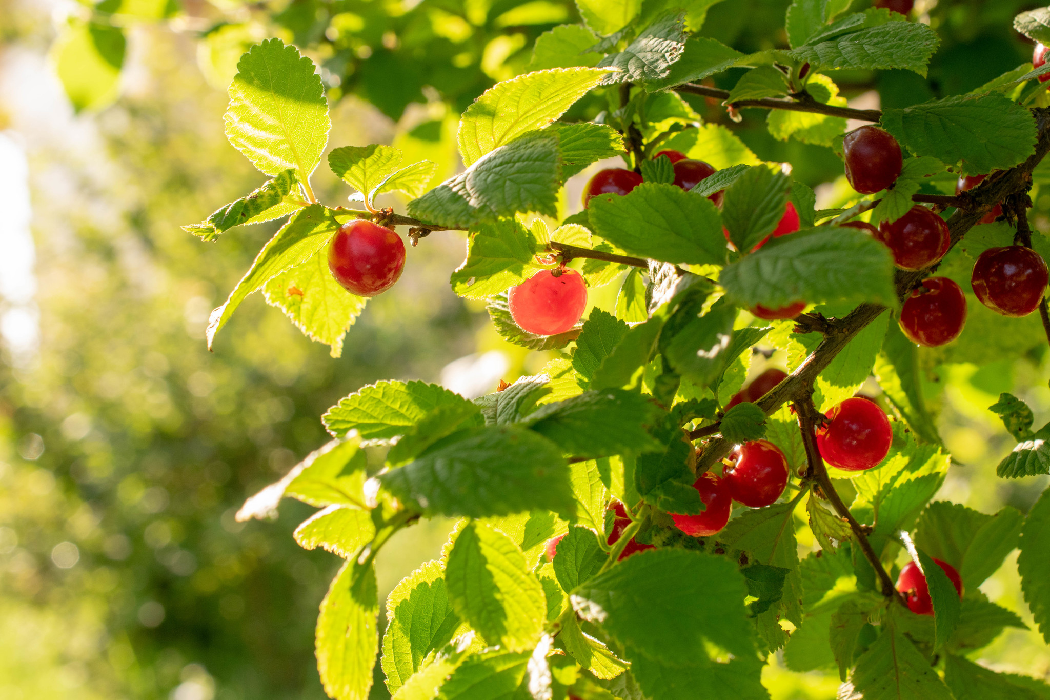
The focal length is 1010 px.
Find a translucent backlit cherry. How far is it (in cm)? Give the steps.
Pixel: (548, 302)
Edges: (510, 315), (586, 288)
Apparent span = √((586 − 510)² + (315 − 288)²) = 81 px
Physical span ≈ 1.5 cm
Depth = focal length × physical span ÷ apparent span = 1010 × 1.5 ÷ 81 = 18.7 cm
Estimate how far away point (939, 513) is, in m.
0.217
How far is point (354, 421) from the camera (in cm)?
15.4
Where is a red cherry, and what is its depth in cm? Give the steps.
Pixel: (915, 238)
Edges: (876, 237), (950, 237)
Apparent span = 950 − 876 = 74 px
Physical span ≈ 1.3 cm
Depth = focal length × physical span ÷ apparent span = 1010 × 1.3 ÷ 74 = 17.7 cm
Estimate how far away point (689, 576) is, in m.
0.140
